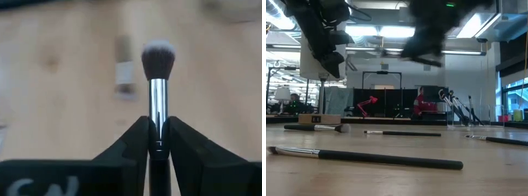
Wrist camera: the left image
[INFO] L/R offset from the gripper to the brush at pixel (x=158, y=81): Left by 0.001 m
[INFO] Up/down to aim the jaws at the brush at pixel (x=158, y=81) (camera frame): Up
